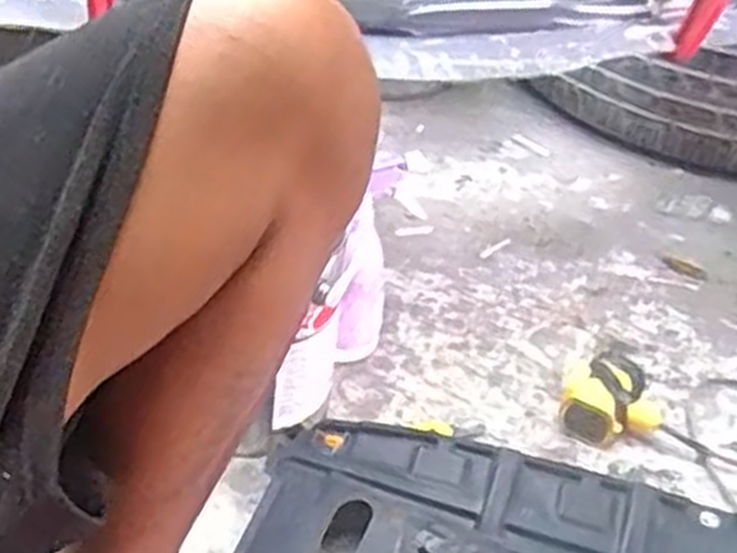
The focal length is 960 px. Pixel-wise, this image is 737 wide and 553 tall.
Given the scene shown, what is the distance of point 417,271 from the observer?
1.092 metres

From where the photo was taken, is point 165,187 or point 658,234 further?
point 658,234

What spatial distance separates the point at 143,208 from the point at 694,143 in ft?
3.514

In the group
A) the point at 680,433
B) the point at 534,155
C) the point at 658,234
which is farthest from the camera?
the point at 534,155

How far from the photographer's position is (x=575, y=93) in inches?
53.78

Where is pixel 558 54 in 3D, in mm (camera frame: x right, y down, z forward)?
(166, -198, 882)

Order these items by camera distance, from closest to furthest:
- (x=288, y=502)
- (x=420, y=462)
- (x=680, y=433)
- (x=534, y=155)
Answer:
(x=288, y=502) < (x=420, y=462) < (x=680, y=433) < (x=534, y=155)

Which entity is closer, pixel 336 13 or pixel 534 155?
pixel 336 13

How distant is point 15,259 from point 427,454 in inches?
19.87

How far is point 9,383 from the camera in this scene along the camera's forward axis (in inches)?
15.08

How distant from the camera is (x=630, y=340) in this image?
104.5 cm

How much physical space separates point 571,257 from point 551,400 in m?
0.249

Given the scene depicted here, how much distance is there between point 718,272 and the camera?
1.164m

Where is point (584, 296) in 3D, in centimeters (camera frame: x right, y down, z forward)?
(23.4, 2.3, 109.0)

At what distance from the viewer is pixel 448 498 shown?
0.800m

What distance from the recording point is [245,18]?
1.243 ft

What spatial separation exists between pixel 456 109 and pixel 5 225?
1.091m

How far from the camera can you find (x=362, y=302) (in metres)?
0.907

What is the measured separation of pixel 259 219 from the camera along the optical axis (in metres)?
0.406

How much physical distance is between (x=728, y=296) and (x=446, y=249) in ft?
1.048

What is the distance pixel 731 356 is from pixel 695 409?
9.9 centimetres

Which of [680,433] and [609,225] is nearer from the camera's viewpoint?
[680,433]

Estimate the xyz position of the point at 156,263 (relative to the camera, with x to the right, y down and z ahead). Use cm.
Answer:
(-9.1, -0.5, 40.1)
